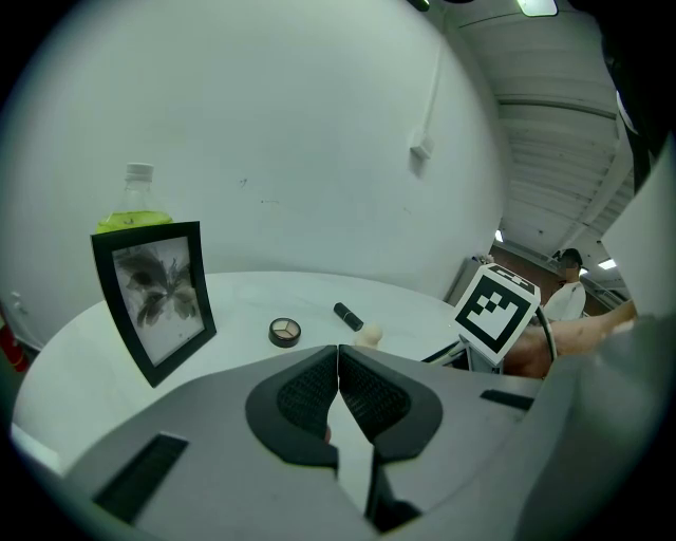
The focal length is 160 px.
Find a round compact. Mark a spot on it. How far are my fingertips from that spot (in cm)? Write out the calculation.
Where the fingertips would meet: pixel (347, 341), depth: about 11.0 cm
Round compact: pixel (285, 331), depth: about 23.3 cm
Forward = object depth - fingertip depth = 23.3 - 11.0 = 12.3 cm
Right of the fingertips: about -8.7 cm
Down from the fingertips: about 4.5 cm
Total distance = sqrt(forward^2 + right^2 + down^2) = sqrt(12.3^2 + (-8.7)^2 + 4.5^2) = 15.7 cm
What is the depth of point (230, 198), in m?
0.34
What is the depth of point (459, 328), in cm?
12.5
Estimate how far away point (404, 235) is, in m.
0.67
